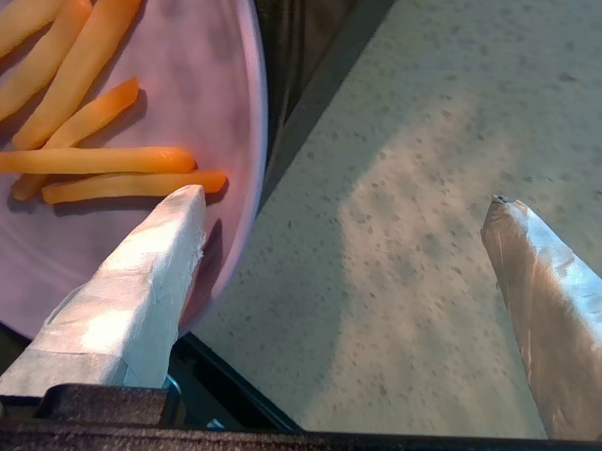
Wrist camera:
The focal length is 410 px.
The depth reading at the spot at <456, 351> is 0.19 m.
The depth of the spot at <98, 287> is 0.08 m.
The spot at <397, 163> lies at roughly 0.17 m from the camera.
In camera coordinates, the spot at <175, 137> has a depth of 0.13 m.
